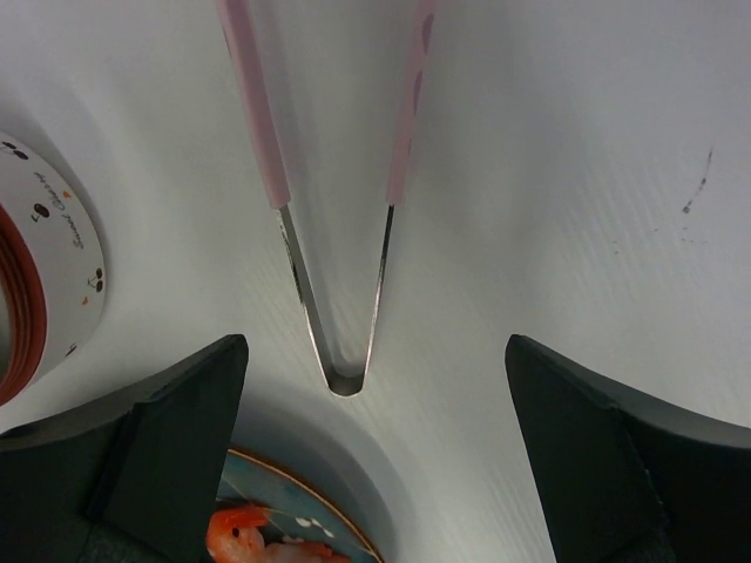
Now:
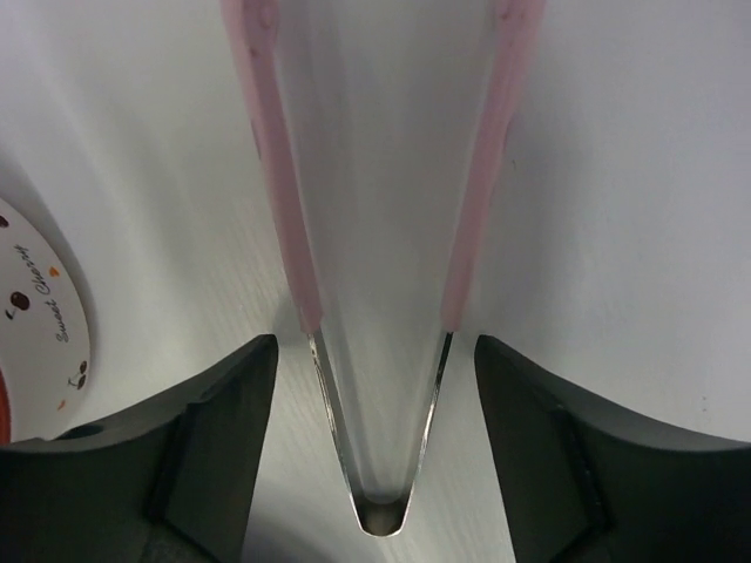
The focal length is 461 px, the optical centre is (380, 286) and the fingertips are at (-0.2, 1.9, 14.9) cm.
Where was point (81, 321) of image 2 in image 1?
[93, 236]
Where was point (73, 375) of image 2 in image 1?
[91, 278]
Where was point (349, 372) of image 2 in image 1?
[312, 255]
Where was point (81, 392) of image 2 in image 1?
[101, 295]
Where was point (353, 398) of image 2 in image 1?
[320, 279]
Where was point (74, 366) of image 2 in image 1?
[91, 270]
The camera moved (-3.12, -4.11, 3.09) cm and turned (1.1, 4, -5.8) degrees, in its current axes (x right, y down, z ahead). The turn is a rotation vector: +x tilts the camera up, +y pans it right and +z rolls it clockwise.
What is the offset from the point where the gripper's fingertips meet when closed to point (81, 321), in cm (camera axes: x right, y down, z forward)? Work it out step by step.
Same point in image 1: (93, 236)
Lens distortion: small
Without the rotation = (93, 236) rotated by (-1.1, -4, 5.8) degrees = (54, 211)
Disparity in y = 211 - 321 = -110 px
Pixels from centre = 211 - 286 = -75 px
Depth = (focal length × move down - pixels from centre × move ahead) / disparity = (461 × (-4.11) - (-75) × 3.09) / (-110) = (-1894.71 - (-231.75)) / (-110) = -1662.96 / (-110) = 15.1 cm
Right of the camera = (x - centre x) × depth / focal length = (81 - 380) × 15.1 / 461 = -9.8 cm
Down from the camera = (y - centre y) × depth / focal length = (321 - 286) × 15.1 / 461 = 1.1 cm
Offset = (right, down, depth) - fingertips = (-9.8, 1.1, 15.1) - (-0.2, 1.9, 14.9) = (-9.6, -0.8, 0.2) cm
Would the fingertips close on that exact spot? no
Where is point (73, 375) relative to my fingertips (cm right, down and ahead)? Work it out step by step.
Same point in image 1: (91, 278)
Lens distortion: small
Without the rotation = (91, 278) rotated by (-1.1, -4, 5.8) degrees = (46, 254)
Disparity in y = 254 - 375 = -121 px
Pixels from centre = 254 - 286 = -32 px
Depth = (focal length × move down - pixels from centre × move ahead) / disparity = (461 × (-4.11) - (-32) × 3.09) / (-121) = (-1894.71 - (-98.88)) / (-121) = -1795.83 / (-121) = 14.8 cm
Right of the camera ≈ -10.0 cm
Down from the camera ≈ 2.9 cm
Offset = (right, down, depth) - fingertips = (-10.0, 2.9, 14.8) - (-0.2, 1.9, 14.9) = (-9.8, 1.0, -0.1) cm
Would the fingertips close on that exact spot? no
